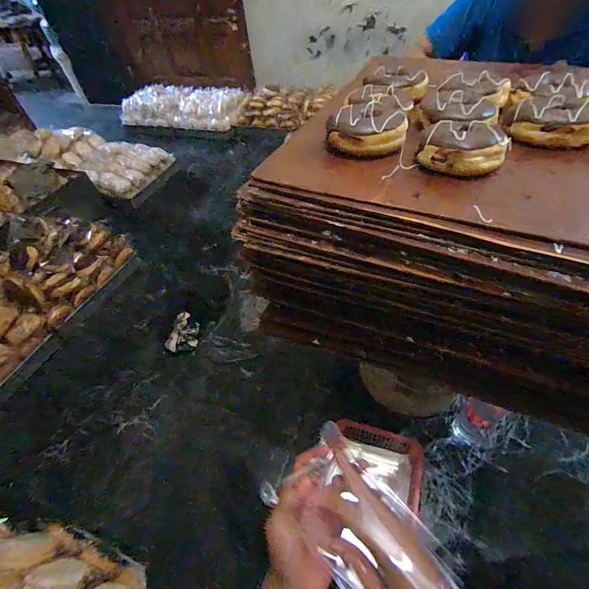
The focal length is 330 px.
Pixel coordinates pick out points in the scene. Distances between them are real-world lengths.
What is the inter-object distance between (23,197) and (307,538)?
1850 mm

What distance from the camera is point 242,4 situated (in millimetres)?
1892

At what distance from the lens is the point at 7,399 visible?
98.5cm

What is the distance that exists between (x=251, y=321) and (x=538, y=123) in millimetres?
830

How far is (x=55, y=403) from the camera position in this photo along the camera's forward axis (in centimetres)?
103.5

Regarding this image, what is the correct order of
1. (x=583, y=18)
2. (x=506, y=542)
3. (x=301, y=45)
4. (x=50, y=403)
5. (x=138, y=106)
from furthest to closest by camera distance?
1. (x=138, y=106)
2. (x=301, y=45)
3. (x=50, y=403)
4. (x=583, y=18)
5. (x=506, y=542)

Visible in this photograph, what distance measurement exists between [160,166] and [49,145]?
70.4 centimetres

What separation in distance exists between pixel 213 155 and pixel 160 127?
0.402 metres

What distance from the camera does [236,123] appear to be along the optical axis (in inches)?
77.40

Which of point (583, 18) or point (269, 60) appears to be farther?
point (269, 60)

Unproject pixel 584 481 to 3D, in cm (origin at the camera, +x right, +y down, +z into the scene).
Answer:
(62.3, 40.2, 71.2)

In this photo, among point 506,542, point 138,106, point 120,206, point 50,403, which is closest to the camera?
point 506,542

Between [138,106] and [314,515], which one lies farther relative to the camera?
[138,106]

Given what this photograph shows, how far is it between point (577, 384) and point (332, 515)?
0.554 m

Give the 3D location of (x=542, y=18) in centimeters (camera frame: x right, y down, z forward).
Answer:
(62.4, -69.7, 83.5)

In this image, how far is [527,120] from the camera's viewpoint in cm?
40.5

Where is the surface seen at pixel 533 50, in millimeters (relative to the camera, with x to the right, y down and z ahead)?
(629, -641, 872)

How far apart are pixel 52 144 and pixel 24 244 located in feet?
3.632

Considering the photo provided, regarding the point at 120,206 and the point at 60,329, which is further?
the point at 120,206

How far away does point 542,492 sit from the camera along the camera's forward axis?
2.362 ft

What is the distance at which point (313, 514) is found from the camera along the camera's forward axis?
315 millimetres

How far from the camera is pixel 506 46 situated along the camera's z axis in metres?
0.911

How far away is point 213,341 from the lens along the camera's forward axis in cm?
106.5
